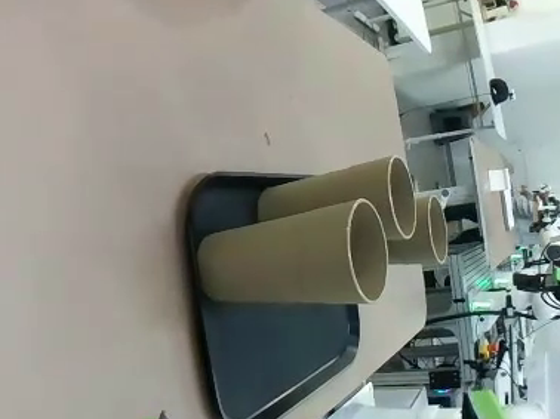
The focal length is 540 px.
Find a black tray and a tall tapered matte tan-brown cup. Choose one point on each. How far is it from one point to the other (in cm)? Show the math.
Black tray: at (271, 353), depth: about 57.5 cm
Tall tapered matte tan-brown cup: at (323, 253), depth: about 41.1 cm
Offset in the image plane: about 13.5 cm
Depth offset = 57.5 - 41.1 = 16.4 cm
Distance = sqrt(offset in the image plane^2 + depth offset^2) = sqrt(13.5^2 + 16.4^2) = 21.2 cm
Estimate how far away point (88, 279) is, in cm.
36.9
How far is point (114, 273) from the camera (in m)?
0.394
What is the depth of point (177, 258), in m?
0.463
